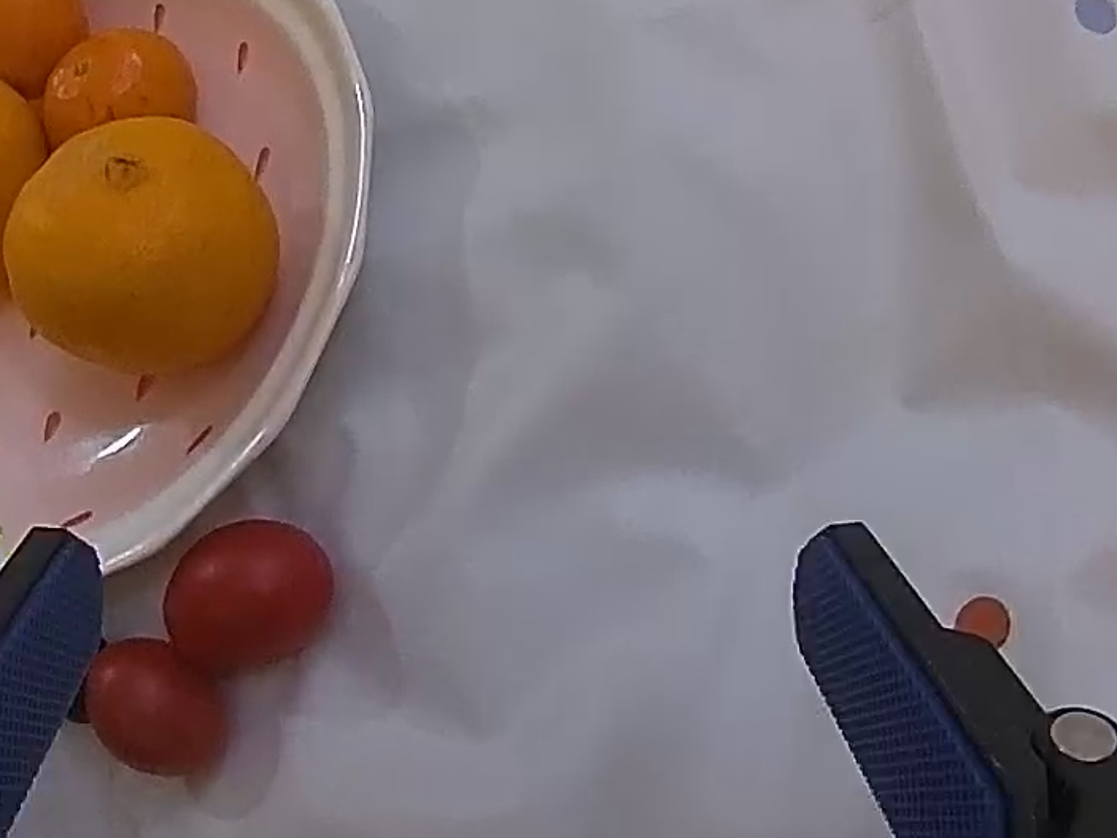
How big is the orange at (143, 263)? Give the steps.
Actual span: about 5.6 cm
Edges: (118, 121), (163, 371)
Span in pixels = sqrt((163 - 118)^2 + (371 - 121)^2) = 254 px
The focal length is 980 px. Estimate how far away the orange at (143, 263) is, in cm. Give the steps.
Distance = focal length * actual span / span in pixels = 980 * 5.6 / 254 = 21.6 cm
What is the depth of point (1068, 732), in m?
0.07
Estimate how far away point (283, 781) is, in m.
0.19
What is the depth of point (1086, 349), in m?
0.16
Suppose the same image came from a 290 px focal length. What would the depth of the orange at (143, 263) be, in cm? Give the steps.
Distance = focal length * actual span / span in pixels = 290 * 5.6 / 254 = 6.4 cm
